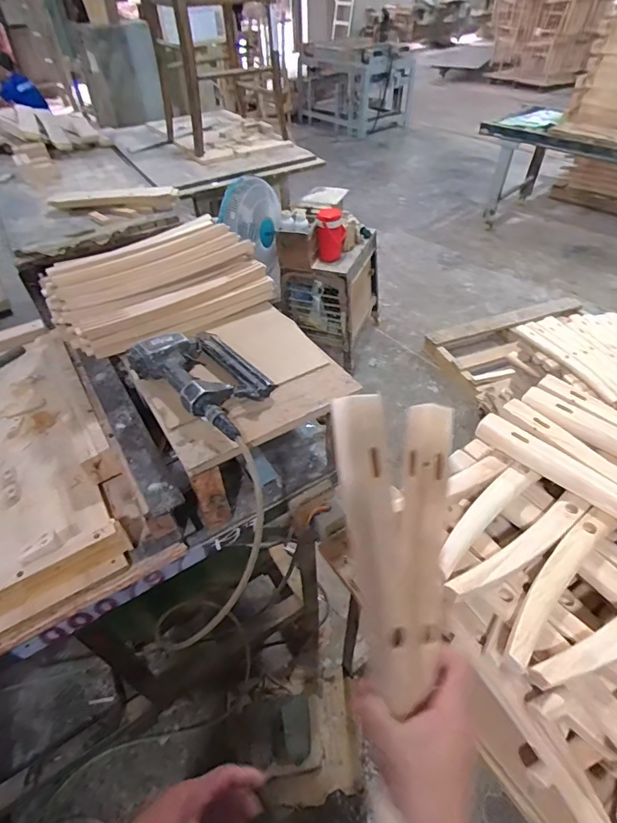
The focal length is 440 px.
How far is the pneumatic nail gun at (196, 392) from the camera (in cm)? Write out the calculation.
Edge pixels: (125, 354), (240, 436)
Actual size ~ 25.0 cm
Size in the image = sqrt((240 - 125)**2 + (436 - 354)**2) = 141 px
Distance = focal length * actual size / size in the image = 440 * 25.0 / 141 = 78.0 cm
